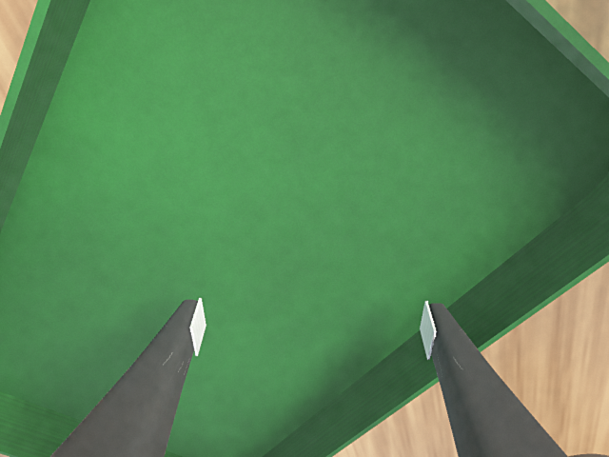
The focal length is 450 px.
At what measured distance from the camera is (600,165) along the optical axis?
6.01 inches

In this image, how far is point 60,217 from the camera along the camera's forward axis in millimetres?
169

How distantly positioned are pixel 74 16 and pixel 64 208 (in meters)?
0.071

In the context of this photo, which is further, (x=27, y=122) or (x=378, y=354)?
(x=378, y=354)

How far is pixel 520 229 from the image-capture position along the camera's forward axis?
16.8 centimetres

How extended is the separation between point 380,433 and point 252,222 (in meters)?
0.155

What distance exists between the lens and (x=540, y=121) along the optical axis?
144 millimetres

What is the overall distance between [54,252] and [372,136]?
0.130m

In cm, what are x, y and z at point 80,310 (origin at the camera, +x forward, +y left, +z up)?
(19.7, 9.7, -3.6)

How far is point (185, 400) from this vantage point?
0.762 feet

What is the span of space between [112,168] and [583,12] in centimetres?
15.3

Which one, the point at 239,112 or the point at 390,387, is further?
the point at 390,387

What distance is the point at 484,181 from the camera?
0.157 meters

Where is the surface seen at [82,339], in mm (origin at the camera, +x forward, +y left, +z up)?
(207, 101, -51)

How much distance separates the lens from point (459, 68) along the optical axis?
0.135 metres

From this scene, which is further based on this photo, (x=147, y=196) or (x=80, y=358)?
(x=80, y=358)

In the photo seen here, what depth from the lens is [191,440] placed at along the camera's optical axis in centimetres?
25.3
